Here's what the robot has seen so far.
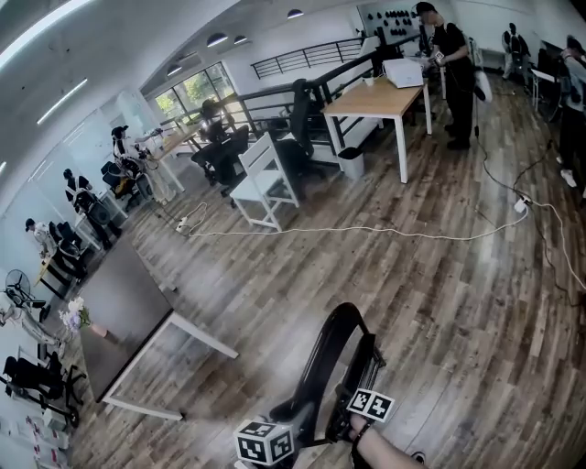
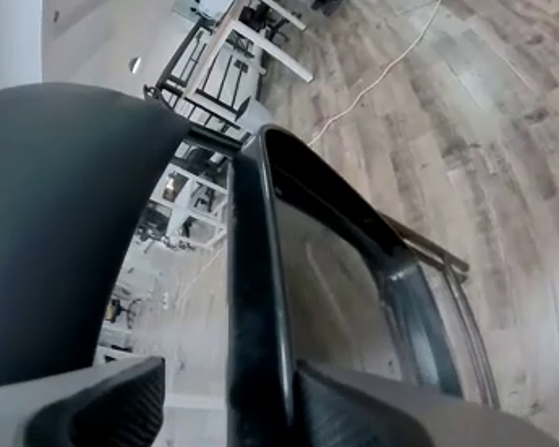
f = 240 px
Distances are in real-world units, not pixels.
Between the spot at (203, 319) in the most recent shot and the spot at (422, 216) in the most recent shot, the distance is 1.68 meters.
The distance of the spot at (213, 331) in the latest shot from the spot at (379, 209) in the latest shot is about 1.38 meters.
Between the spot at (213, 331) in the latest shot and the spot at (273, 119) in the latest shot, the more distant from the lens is the spot at (273, 119) in the latest shot.
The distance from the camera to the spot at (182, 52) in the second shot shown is 2.25 meters.
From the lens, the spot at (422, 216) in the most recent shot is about 0.82 meters away.
